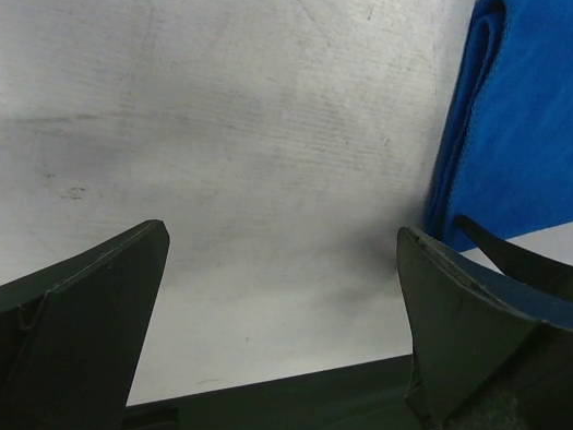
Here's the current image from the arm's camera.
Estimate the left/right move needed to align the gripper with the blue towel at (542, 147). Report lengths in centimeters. Probably 18.0 centimeters right.
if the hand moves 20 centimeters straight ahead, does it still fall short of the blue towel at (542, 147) no
